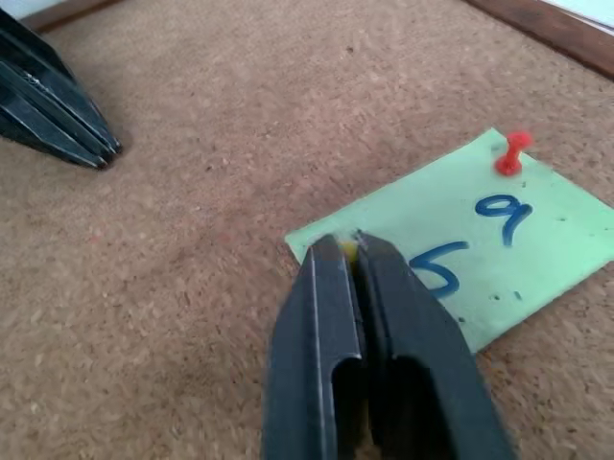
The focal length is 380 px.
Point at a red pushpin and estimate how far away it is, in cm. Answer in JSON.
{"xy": [508, 165], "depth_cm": 11.4}
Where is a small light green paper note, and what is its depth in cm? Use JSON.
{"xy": [425, 211], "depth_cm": 11.2}
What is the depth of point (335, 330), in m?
0.063
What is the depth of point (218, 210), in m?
0.121
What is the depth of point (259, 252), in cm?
11.1
